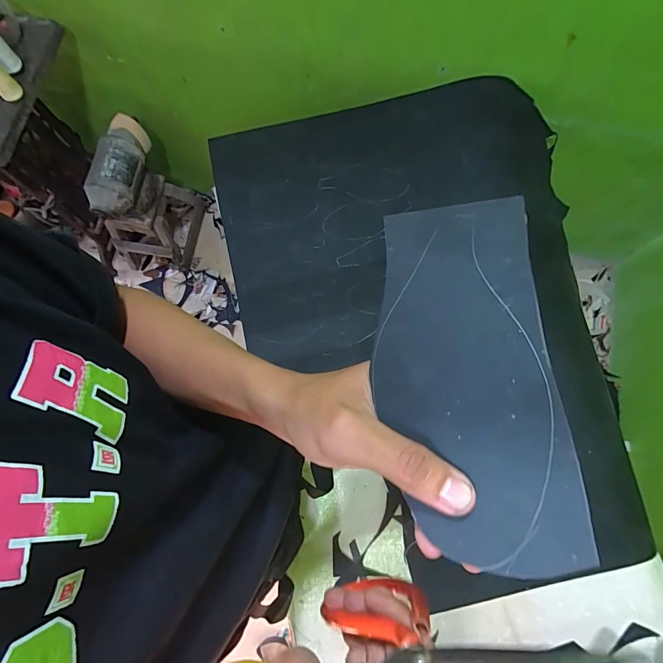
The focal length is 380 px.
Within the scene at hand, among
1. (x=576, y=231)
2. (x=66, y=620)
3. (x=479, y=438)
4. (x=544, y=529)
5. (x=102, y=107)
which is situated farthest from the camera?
(x=576, y=231)

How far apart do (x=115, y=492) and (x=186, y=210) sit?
153.2cm

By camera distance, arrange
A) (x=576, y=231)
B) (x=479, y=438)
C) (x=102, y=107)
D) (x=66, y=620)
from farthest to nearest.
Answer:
(x=576, y=231) → (x=102, y=107) → (x=66, y=620) → (x=479, y=438)

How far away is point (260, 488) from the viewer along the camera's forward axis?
358 mm

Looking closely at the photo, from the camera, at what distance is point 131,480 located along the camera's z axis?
9.05 inches

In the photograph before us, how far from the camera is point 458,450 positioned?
173 millimetres

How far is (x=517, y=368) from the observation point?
174mm

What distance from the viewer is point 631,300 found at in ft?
4.297

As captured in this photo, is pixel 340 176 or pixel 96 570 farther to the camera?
pixel 340 176

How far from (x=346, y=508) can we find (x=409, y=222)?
0.544 meters

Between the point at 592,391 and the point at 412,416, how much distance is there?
634 millimetres

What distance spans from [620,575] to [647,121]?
948 mm

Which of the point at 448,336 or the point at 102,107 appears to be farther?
the point at 102,107

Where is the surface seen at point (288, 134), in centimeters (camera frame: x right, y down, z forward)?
(-9.1, -41.5, 81.0)

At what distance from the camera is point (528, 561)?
149mm

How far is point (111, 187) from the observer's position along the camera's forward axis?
1.058m

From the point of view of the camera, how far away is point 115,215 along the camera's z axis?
1123mm

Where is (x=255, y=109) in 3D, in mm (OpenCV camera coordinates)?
(-237, -688, 1189)

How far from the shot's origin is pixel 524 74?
85.3 centimetres

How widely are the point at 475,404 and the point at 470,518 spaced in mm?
48

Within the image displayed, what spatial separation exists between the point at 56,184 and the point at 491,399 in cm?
158.8

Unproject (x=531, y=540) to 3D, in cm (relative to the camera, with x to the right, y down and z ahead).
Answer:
(7.9, 8.2, 15.1)

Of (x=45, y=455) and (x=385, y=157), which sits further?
(x=385, y=157)
